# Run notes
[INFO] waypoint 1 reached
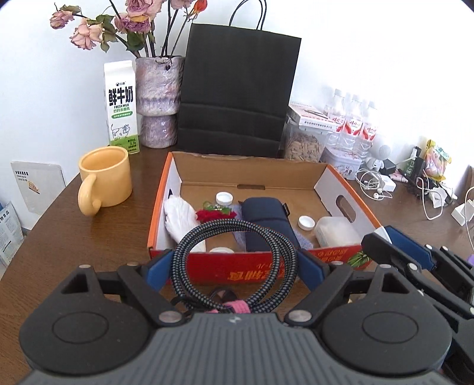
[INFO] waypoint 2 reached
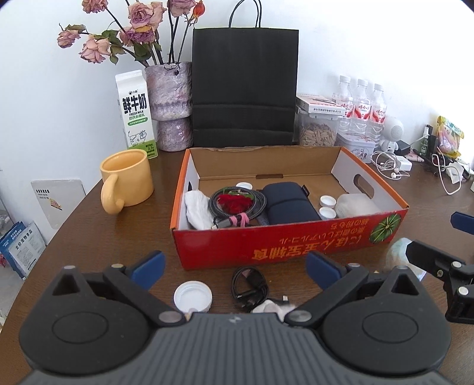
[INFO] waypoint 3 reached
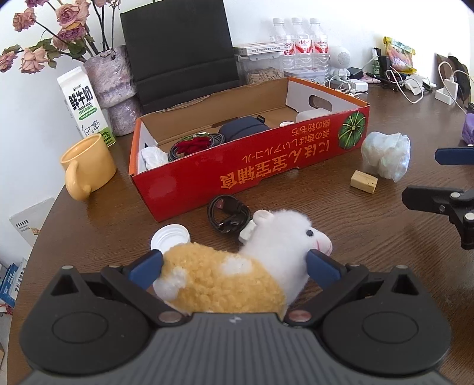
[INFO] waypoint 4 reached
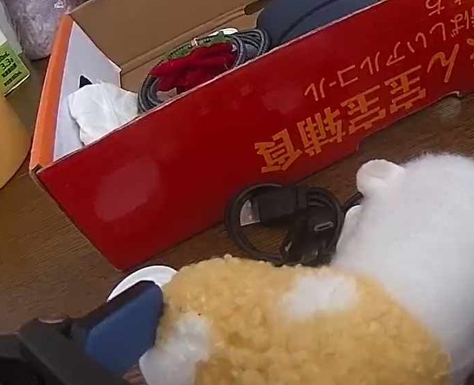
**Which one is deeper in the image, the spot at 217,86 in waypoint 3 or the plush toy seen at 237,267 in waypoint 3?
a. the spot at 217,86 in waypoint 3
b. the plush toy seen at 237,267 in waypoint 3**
a

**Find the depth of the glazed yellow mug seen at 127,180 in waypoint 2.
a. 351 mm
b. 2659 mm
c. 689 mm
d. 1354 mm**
a

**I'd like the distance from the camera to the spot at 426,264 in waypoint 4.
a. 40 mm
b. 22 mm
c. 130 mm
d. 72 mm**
c

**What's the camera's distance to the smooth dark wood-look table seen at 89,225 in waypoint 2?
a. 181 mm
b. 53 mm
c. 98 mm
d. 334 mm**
d

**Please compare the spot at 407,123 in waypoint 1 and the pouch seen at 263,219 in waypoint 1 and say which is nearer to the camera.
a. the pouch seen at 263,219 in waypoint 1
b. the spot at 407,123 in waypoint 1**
a

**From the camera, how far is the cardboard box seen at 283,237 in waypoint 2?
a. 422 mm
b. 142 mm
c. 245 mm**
c

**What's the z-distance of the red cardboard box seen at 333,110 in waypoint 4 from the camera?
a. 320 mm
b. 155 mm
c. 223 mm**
c

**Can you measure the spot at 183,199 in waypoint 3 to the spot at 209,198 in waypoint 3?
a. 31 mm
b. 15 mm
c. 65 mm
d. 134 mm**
a

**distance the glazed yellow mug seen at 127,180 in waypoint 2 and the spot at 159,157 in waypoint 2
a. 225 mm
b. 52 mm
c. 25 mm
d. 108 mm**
a

